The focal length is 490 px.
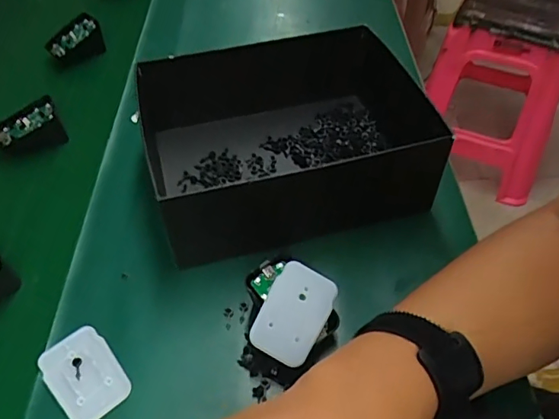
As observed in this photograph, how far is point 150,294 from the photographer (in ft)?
1.287

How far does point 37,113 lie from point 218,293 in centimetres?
29.2

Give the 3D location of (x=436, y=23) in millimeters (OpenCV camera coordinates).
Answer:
(814, -960, 2556)

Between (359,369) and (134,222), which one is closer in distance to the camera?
(359,369)

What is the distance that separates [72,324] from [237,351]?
0.127 metres

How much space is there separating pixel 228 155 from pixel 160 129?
3.12 inches

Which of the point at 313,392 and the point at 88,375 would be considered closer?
the point at 313,392

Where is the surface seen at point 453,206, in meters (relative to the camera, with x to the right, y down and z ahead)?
(0.154, -0.002, 0.437)

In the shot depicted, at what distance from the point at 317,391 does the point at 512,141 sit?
4.251 ft

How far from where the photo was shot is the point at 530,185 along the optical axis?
1496 mm

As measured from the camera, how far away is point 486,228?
4.598 ft

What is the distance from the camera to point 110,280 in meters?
0.399

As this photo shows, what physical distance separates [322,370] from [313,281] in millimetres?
101

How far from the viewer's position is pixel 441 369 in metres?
0.260

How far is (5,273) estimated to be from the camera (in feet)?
1.294

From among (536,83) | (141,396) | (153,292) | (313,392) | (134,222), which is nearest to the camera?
(313,392)

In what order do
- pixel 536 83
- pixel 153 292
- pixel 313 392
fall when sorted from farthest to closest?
pixel 536 83 → pixel 153 292 → pixel 313 392

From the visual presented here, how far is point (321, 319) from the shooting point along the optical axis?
1.140 ft

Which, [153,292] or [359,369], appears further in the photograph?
[153,292]

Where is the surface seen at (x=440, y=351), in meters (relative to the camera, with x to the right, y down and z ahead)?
(0.087, 0.077, 0.267)

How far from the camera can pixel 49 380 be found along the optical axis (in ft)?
1.132

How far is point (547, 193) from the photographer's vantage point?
1.512 meters
